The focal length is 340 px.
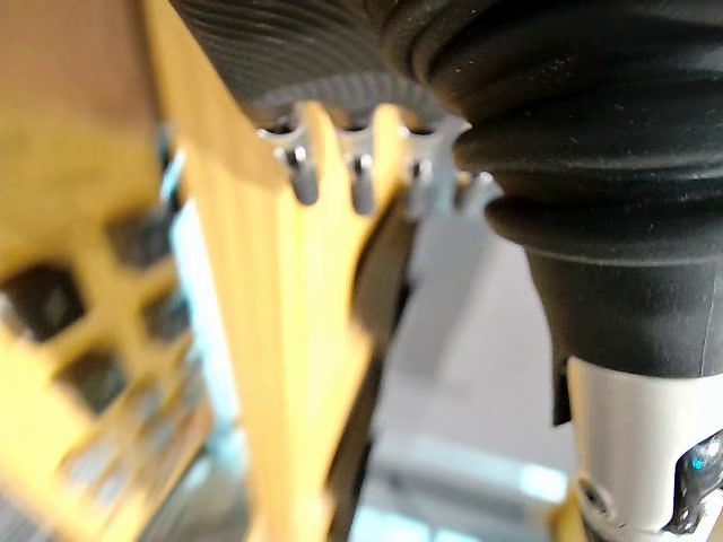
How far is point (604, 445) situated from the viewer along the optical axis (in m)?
0.091

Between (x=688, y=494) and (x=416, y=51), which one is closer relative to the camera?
(x=416, y=51)

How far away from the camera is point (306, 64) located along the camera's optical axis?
0.302 feet

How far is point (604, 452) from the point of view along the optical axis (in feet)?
0.303

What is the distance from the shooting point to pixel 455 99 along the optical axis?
0.071 metres

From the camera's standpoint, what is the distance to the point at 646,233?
5.6cm

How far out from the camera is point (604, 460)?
0.306 feet

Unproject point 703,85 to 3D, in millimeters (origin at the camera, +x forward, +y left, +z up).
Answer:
(47, -46, 27)

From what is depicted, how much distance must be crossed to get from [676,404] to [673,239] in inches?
1.72

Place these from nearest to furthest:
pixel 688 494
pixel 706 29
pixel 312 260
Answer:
1. pixel 706 29
2. pixel 688 494
3. pixel 312 260

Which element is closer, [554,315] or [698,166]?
[698,166]

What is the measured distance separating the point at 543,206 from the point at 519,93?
0.070 feet

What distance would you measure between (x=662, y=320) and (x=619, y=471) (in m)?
0.049

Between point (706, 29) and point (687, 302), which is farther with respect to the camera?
point (687, 302)

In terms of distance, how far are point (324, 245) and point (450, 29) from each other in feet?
0.746

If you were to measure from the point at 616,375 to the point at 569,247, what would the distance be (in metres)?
0.039

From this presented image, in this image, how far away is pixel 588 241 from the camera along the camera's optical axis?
61mm

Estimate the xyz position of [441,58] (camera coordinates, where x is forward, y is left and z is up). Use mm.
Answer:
(63, -13, 41)

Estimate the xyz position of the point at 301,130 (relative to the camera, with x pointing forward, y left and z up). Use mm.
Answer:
(134, 28, 60)

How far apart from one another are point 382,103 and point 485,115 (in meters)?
0.049

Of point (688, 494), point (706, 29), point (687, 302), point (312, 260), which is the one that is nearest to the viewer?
point (706, 29)

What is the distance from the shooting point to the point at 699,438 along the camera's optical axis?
7.8cm

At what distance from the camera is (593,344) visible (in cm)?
8.2
